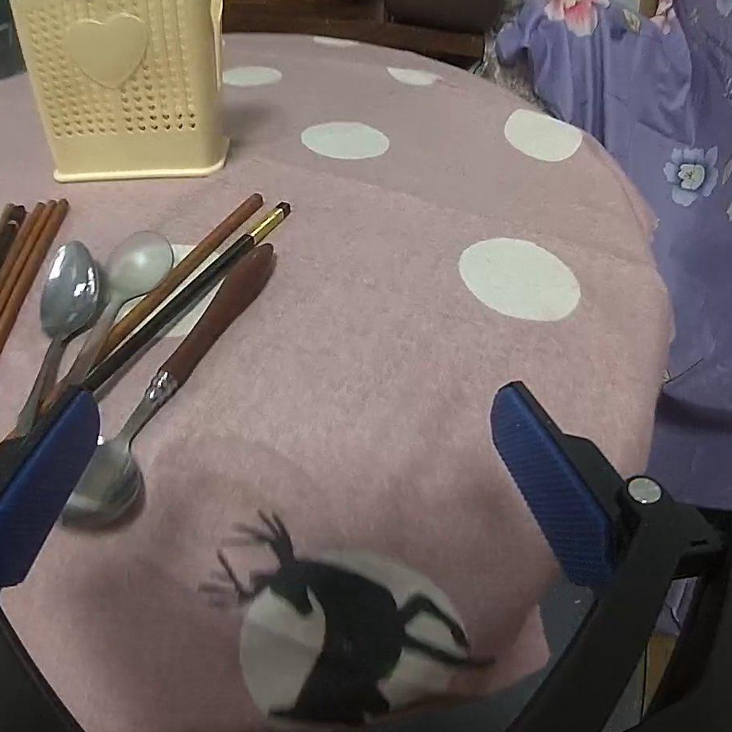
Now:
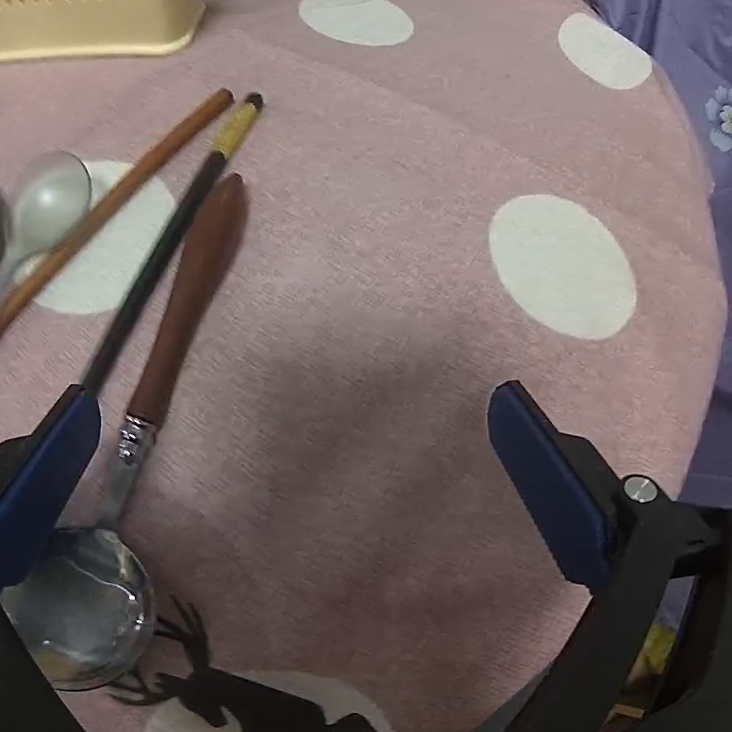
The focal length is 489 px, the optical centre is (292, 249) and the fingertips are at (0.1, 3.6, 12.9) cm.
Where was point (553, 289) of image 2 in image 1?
[511, 292]
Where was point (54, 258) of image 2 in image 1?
[148, 301]
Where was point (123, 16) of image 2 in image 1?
[173, 145]
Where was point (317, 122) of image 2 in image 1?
[327, 211]
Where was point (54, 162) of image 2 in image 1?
[142, 239]
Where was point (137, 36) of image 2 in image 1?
[184, 161]
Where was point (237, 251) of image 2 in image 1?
[280, 291]
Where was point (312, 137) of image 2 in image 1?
[324, 221]
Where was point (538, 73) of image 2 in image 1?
[489, 159]
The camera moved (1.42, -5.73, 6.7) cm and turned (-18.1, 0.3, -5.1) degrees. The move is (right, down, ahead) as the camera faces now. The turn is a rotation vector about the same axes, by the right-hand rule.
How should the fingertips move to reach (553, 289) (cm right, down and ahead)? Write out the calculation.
Same point in image 1: (511, 292)
Lens distortion: significant, but it mostly cancels in the depth
Without the rotation = (511, 292) rotated by (18.1, -0.3, 5.1) degrees = (514, 156)
Disparity in y = 156 - 289 = -133 px
Pixels from centre = 156 - 249 = -93 px
Depth = (focal length * move down - pixels from centre * move ahead) / disparity = (489 * (-5.73) - (-93) * 6.7) / (-133) = (-2801.97 - (-623.1)) / (-133) = -2178.87 / (-133) = 16.4 cm
Right of the camera ≈ 9.8 cm
Down from the camera ≈ 1.5 cm
From the fingertips = (right, down, depth) - fingertips = (9.8, 1.5, 16.4) - (0.1, 3.6, 12.9) = (9.7, -2.1, 3.5) cm
Is that point where the fingertips would close? no
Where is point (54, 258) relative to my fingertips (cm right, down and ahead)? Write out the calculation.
Same point in image 1: (148, 301)
Lens distortion: significant, but it mostly cancels in the depth
Without the rotation = (148, 301) rotated by (18.1, -0.3, 5.1) degrees = (145, 131)
Disparity in y = 131 - 258 = -127 px
Pixels from centre = 131 - 249 = -118 px
Depth = (focal length * move down - pixels from centre * move ahead) / disparity = (489 * (-5.73) - (-118) * 6.7) / (-127) = (-2801.97 - (-790.6)) / (-127) = -2011.37 / (-127) = 15.8 cm
Right of the camera ≈ -8.4 cm
Down from the camera ≈ 0.3 cm
From the fingertips = (right, down, depth) - fingertips = (-8.4, 0.3, 15.8) - (0.1, 3.6, 12.9) = (-8.5, -3.3, 2.9) cm
Is that point where the fingertips would close? no
